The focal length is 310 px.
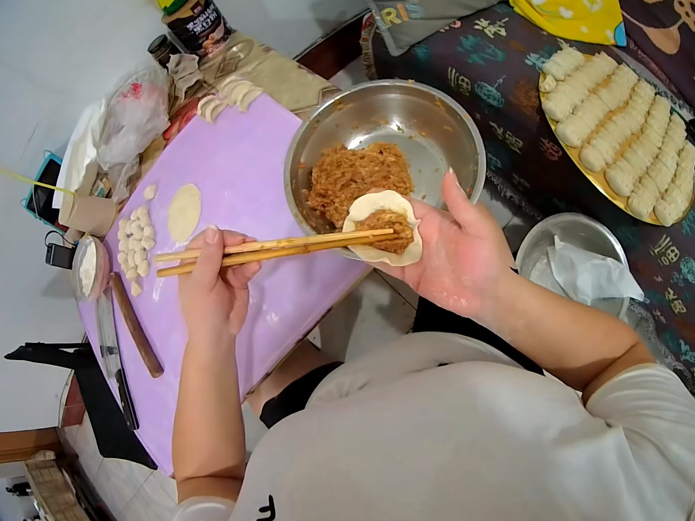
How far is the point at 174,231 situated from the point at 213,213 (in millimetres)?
99

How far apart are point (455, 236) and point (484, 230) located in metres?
0.03

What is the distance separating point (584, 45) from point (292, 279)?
880mm

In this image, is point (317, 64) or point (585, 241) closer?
point (585, 241)

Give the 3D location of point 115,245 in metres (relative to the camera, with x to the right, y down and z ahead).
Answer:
(-0.522, -0.030, 0.551)

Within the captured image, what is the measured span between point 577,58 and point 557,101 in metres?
0.21

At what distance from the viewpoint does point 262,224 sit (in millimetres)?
469

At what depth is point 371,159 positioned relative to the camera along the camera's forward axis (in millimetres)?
394

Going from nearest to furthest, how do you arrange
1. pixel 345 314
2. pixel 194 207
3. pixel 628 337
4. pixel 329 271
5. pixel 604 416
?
1. pixel 604 416
2. pixel 628 337
3. pixel 329 271
4. pixel 194 207
5. pixel 345 314

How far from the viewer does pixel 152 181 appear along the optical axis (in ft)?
1.76

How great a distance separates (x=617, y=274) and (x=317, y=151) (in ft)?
2.11

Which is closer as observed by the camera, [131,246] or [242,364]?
[242,364]

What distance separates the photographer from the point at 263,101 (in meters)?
0.51

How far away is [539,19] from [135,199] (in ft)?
3.46

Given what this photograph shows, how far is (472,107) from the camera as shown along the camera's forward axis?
1.930ft

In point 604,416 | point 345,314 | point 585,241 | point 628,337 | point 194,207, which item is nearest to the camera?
point 604,416

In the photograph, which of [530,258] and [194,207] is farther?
[530,258]

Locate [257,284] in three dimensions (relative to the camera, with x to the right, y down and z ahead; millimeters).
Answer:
(-135, 36, 447)

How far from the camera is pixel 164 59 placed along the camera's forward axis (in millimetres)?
562

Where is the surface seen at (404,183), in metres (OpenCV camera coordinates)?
(0.073, -0.101, 0.395)

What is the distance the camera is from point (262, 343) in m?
0.43

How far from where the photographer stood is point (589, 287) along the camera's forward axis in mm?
522

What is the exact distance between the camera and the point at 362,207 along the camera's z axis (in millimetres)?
280
